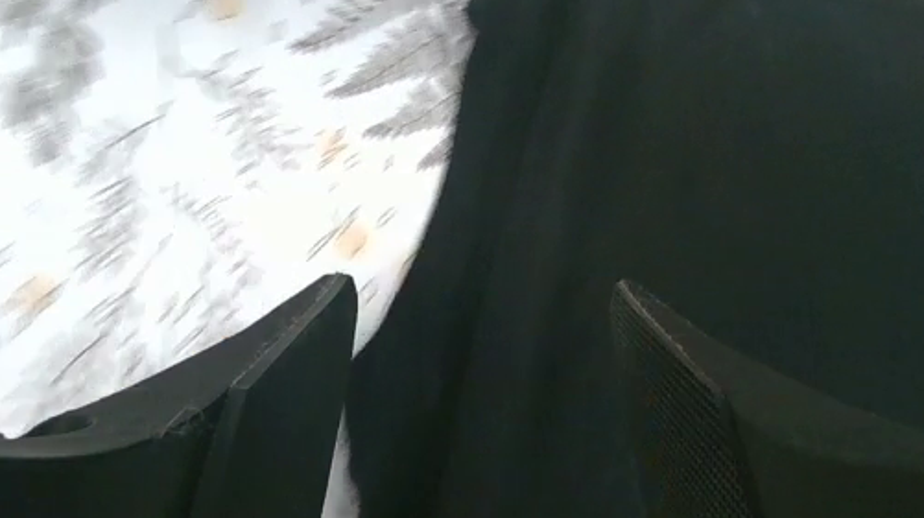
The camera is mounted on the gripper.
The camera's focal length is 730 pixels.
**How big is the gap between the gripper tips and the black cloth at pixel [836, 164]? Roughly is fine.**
157 mm

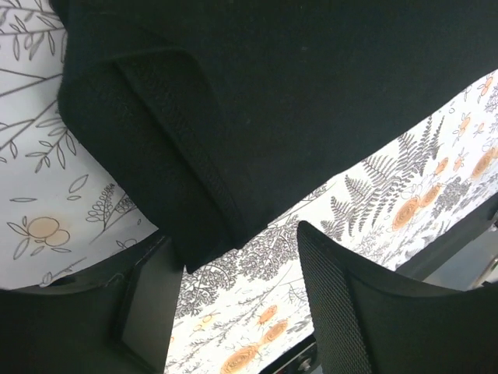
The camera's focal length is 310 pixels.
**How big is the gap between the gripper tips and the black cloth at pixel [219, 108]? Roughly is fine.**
57 mm

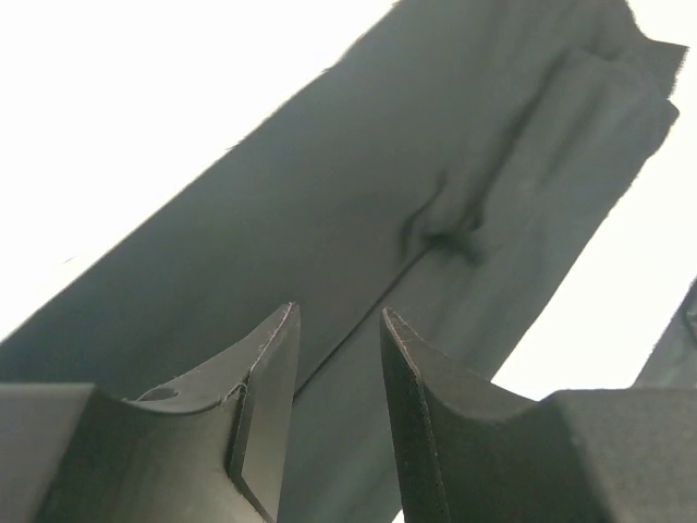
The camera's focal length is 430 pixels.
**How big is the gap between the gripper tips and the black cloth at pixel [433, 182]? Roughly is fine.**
153 mm

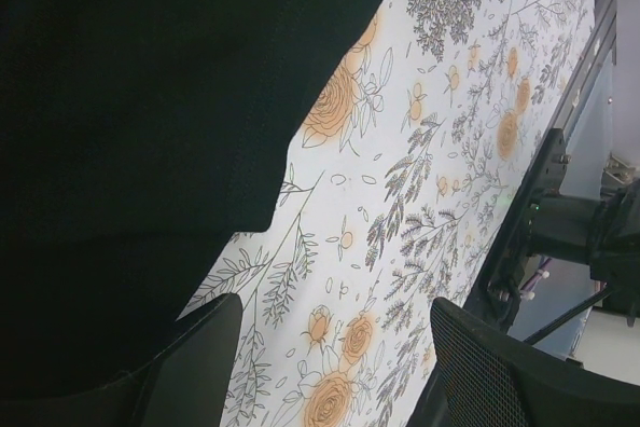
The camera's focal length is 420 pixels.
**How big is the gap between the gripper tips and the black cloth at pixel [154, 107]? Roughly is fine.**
84 mm

